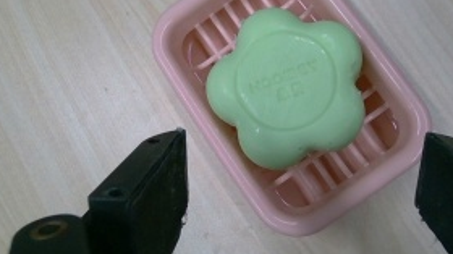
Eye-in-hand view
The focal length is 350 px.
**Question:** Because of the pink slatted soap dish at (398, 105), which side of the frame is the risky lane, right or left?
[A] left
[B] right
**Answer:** [B] right

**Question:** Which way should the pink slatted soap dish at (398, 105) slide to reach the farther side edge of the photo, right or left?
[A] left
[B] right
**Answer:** [A] left

